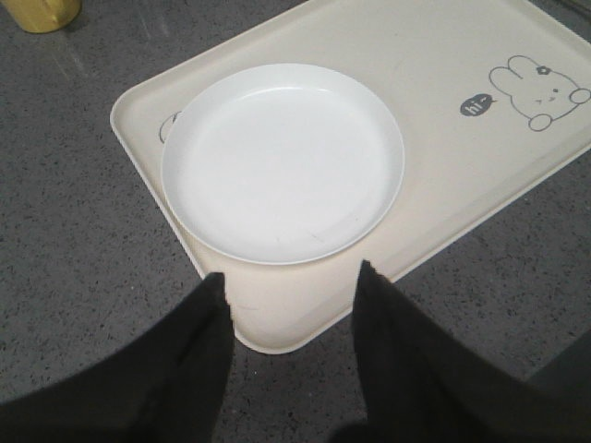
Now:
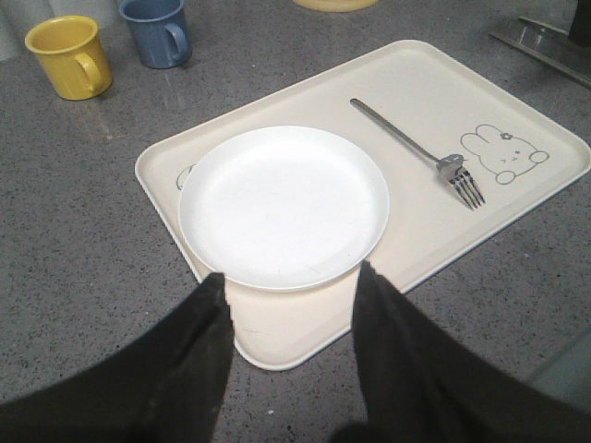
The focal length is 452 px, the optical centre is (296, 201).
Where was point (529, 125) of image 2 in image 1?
[570, 55]
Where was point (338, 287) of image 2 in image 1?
[345, 258]
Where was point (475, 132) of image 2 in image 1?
[506, 65]
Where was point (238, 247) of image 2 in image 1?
[232, 212]
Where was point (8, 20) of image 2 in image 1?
out of view
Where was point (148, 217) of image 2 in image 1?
[129, 176]
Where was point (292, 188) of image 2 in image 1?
[291, 140]
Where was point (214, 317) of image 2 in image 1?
on the gripper
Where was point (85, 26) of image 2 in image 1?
out of view
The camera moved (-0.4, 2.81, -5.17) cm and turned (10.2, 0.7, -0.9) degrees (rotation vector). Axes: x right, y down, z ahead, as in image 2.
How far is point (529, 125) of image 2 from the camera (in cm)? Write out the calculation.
Same point in image 1: (570, 55)
Lens distortion: small
With the camera's turn undone = (570, 55) rotated by (-10.2, -0.7, 0.9) degrees = (554, 145)
Disparity in x = 554 - 529 = 25 px
Pixels from centre = 554 - 296 = 258 px
Depth = (focal length * move right - pixels from centre * move ahead) / disparity = (452 * (-0.4) - 258 * (-5.17)) / 25 = (-180.8 - (-1333.86)) / 25 = 1153.06 / 25 = 46.1 cm
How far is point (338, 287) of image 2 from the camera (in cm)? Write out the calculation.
Same point in image 1: (345, 258)
Lens distortion: small
With the camera's turn undone = (345, 258) rotated by (-10.2, -0.7, 0.9) degrees = (340, 343)
Disparity in y = 343 - 287 = 56 px
Pixels from centre = 343 - 201 = 142 px
Depth = (focal length * move down - pixels from centre * move ahead) / disparity = (452 * 2.81 - 142 * (-5.17)) / 56 = (1270.12 - (-734.14)) / 56 = 2004.26 / 56 = 35.8 cm
